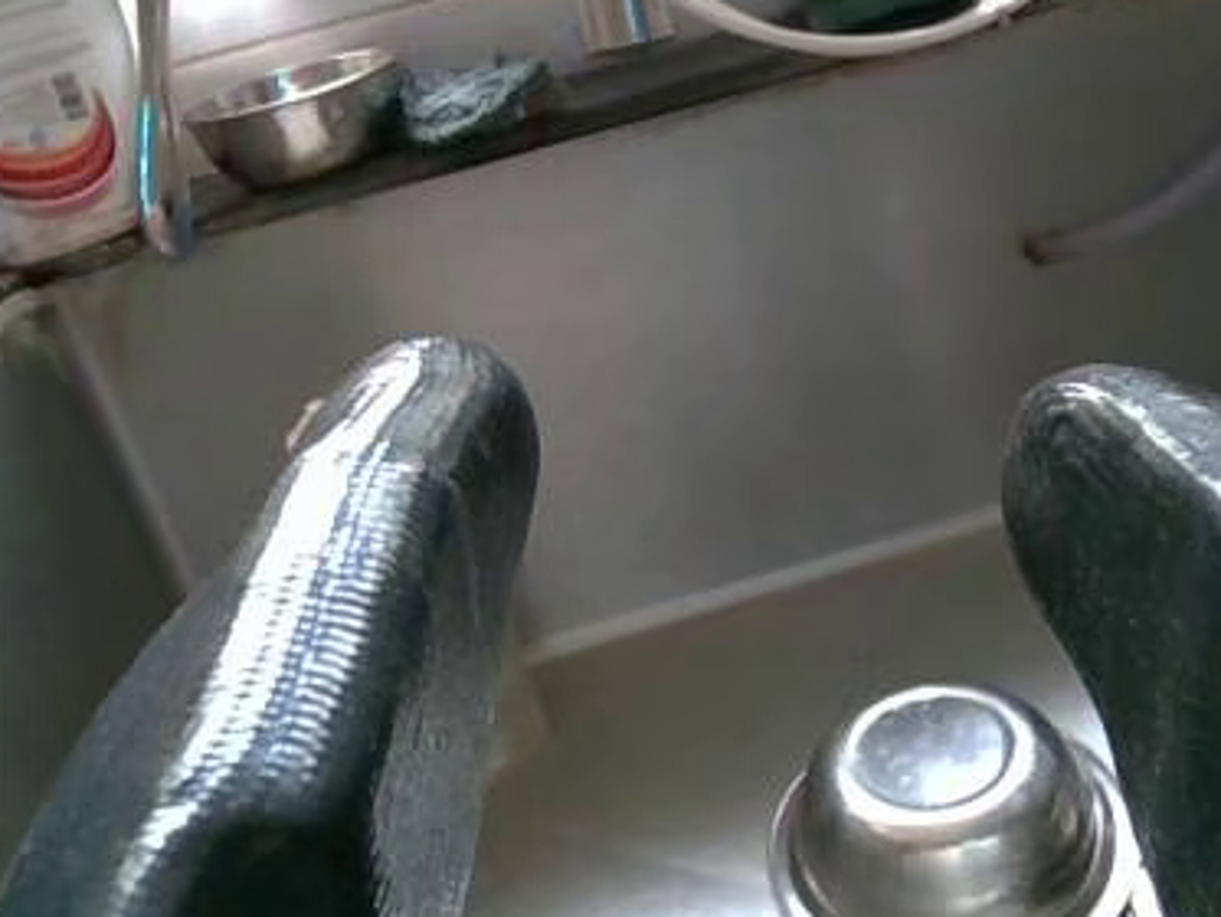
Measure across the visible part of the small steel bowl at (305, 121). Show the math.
Actual size ≈ 7.4 cm
Edge pixels: (206, 154), (396, 91)
Size in the image = sqrt((396 - 206)^2 + (154 - 91)^2) = 200 px
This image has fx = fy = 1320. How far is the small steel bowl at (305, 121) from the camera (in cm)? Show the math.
Distance from the camera = focal length * actual size / size in the image = 1320 * 7.4 / 200 = 48.8 cm
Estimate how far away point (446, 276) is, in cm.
51.0
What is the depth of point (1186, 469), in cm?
7.7
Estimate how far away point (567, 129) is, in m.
0.494
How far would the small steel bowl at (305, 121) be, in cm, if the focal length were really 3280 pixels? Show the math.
Distance from the camera = focal length * actual size / size in the image = 3280 * 7.4 / 200 = 121.4 cm
